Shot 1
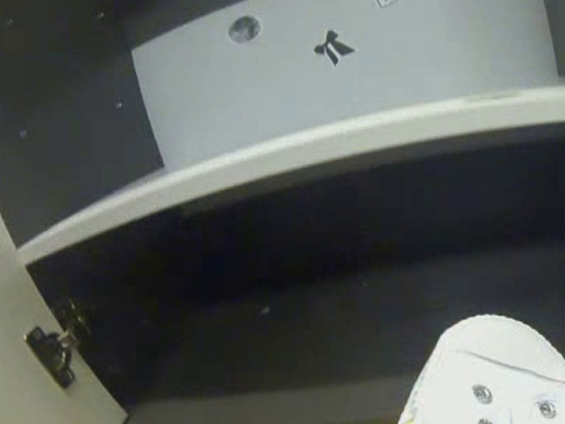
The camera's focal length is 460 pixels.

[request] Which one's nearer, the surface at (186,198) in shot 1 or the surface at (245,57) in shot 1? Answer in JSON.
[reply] {"value": "surface at (186,198) in shot 1"}
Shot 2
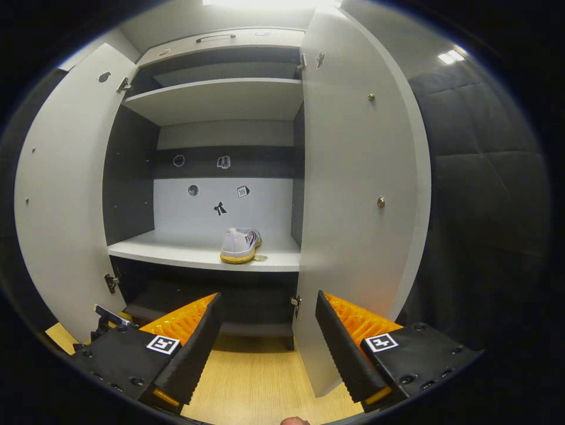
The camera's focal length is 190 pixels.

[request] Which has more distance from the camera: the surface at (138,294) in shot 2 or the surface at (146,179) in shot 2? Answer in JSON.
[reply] {"value": "surface at (146,179) in shot 2"}
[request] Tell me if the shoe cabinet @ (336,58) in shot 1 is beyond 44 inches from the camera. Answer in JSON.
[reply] {"value": false}
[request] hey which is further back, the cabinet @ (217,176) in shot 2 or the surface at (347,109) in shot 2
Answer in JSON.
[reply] {"value": "cabinet @ (217,176) in shot 2"}
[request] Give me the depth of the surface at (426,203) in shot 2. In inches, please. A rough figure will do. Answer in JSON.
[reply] {"value_in": 4}
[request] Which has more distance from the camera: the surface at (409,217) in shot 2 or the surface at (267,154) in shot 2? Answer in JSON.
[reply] {"value": "surface at (267,154) in shot 2"}
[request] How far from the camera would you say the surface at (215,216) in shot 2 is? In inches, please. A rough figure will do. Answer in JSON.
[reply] {"value_in": 23}
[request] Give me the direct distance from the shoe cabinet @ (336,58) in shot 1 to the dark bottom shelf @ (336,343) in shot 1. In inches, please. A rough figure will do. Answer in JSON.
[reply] {"value_in": 14}
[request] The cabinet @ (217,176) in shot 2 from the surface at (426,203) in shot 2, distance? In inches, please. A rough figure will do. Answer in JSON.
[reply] {"value_in": 23}
